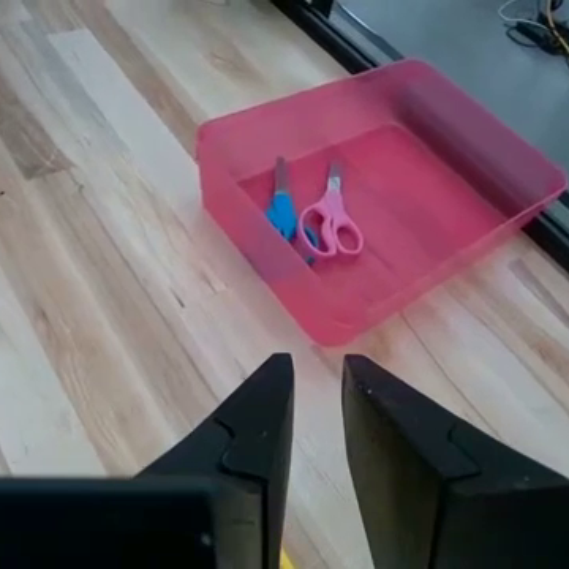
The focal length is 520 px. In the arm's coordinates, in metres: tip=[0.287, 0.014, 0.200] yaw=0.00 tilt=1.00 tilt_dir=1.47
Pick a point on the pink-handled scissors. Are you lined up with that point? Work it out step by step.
Pink-handled scissors: pixel (335, 228)
Going straight down, the gripper lands at: (230, 550)
Error right in the picture ≈ 0.073 m
Error up in the picture ≈ 0.235 m
Picture right, in the arm's axes = (cos(yaw), sin(yaw)) = (cos(0.00), sin(0.00)) = (1.000, 0.000)
Picture up, in the arm's axes = (-sin(yaw), cos(yaw)) = (0.000, 1.000)
Move = error right × picture right + error up × picture up = 0.073 × (1.000, 0.000) + 0.235 × (0.000, 1.000) = (0.073, 0.235) m
Target = tip + move = (0.287, 0.014) + (0.073, 0.235) = (0.360, 0.249) m
Length of the move = √(0.073² + 0.235²) = 0.246 m
Lined up (within 0.02 m)? 0.246 ≥ 0.02, so no
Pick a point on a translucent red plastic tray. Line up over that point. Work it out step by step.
Translucent red plastic tray: pixel (451, 182)
Going straight down, the gripper lands at: (230, 550)
Error right in the picture ≈ 0.195 m
Error up in the picture ≈ 0.322 m
Picture right, in the arm's axes = (cos(yaw), sin(yaw)) = (cos(0.00), sin(0.00)) = (1.000, 0.000)
Picture up, in the arm's axes = (-sin(yaw), cos(yaw)) = (0.000, 1.000)
Move = error right × picture right + error up × picture up = 0.195 × (1.000, 0.000) + 0.322 × (0.000, 1.000) = (0.195, 0.322) m
Target = tip + move = (0.287, 0.014) + (0.195, 0.322) = (0.482, 0.336) m
Length of the move = √(0.195² + 0.322²) = 0.376 m
Already lined up (within 0.02 m)? 0.376 ≥ 0.02, so no
